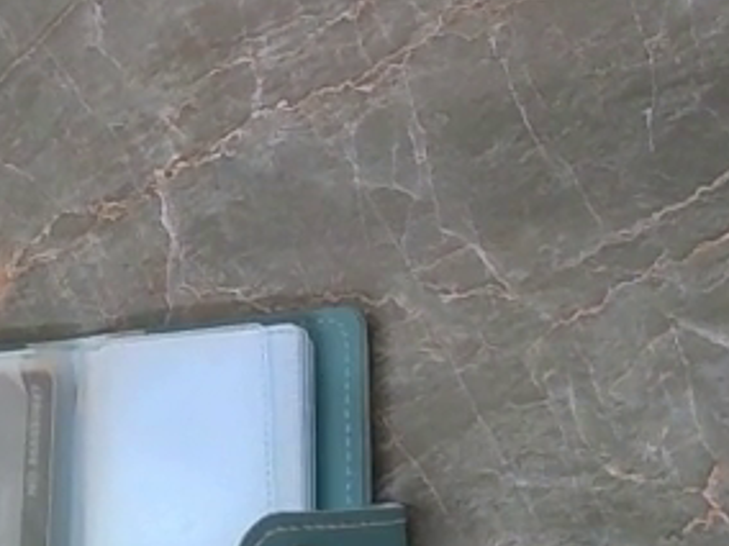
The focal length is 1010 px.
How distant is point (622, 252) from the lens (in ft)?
0.658

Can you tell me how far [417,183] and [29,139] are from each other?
0.121 metres

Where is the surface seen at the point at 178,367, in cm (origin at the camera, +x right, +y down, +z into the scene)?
(-4.3, 2.2, 22.9)

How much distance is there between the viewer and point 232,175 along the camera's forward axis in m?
0.245

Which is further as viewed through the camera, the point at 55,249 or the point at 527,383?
the point at 55,249

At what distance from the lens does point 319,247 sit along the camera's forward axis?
231mm

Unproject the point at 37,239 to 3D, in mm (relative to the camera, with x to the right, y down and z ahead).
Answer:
(-90, -9, 271)

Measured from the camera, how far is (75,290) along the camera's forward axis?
0.860 ft

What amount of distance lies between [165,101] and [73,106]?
32 millimetres

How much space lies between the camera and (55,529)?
9.44 inches

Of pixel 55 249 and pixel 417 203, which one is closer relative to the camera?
pixel 417 203

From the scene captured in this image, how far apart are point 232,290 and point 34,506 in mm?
73

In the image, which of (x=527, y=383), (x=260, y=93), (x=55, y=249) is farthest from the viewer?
(x=55, y=249)

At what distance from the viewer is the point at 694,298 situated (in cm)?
19.3

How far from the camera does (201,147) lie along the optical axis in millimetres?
251

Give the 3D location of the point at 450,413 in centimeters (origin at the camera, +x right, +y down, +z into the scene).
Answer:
(1.8, 2.9, 21.1)

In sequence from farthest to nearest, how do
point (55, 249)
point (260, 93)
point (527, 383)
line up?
point (55, 249)
point (260, 93)
point (527, 383)

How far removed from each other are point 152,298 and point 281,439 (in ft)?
0.191

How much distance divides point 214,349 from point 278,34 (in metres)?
0.080

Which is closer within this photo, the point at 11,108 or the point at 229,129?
the point at 229,129

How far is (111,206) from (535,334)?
119 mm

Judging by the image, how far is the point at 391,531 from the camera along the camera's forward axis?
0.651 ft

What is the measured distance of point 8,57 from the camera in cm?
28.8
